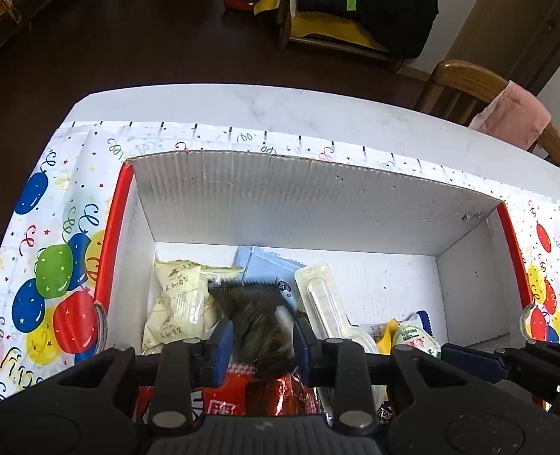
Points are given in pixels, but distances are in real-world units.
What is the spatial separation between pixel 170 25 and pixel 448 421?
2.342 m

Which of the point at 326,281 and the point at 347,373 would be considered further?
the point at 326,281

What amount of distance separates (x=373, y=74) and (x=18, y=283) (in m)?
2.005

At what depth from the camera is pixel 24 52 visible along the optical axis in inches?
58.69

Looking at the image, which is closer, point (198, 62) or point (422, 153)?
point (422, 153)

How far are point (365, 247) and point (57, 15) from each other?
316.0 centimetres

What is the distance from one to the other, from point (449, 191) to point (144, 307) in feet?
0.795

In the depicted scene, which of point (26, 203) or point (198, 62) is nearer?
point (26, 203)

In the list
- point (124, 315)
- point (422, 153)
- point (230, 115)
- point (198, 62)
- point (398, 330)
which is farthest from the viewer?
point (198, 62)

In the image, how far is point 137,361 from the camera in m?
0.089

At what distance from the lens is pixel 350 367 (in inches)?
3.25

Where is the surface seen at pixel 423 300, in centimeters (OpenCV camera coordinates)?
(13.9, 6.7, 27.9)

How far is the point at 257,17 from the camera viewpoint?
1908 millimetres

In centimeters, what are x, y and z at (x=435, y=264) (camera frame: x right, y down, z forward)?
(16.1, 3.5, 30.0)

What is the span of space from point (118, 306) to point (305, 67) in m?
1.792

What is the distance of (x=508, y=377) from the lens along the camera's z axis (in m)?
0.140

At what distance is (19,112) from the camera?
1213 millimetres

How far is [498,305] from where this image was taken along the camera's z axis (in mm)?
206

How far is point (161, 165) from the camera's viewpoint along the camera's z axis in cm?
18.0

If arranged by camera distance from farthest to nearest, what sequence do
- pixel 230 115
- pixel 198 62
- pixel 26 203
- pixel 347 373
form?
pixel 198 62 > pixel 230 115 > pixel 26 203 > pixel 347 373

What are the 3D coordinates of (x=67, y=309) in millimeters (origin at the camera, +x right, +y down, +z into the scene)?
(-174, 65, 213)

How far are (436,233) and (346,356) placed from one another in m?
0.210

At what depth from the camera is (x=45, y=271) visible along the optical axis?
22.2 centimetres
